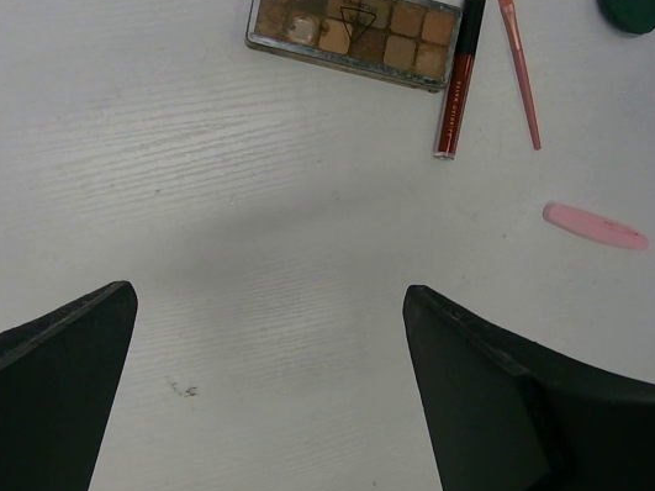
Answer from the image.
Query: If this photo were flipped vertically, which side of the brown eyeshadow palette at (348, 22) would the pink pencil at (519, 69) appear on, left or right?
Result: Right
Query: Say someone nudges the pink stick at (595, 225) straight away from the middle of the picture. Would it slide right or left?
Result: Right
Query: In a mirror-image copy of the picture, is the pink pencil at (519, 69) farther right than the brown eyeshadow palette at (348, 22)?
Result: No
